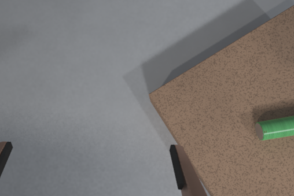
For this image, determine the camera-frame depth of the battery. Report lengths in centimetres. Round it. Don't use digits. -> Twenty-two centimetres
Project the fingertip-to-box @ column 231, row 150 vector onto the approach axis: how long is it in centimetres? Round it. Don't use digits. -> Eight centimetres
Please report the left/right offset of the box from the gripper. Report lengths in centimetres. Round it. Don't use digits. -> Thirteen centimetres right
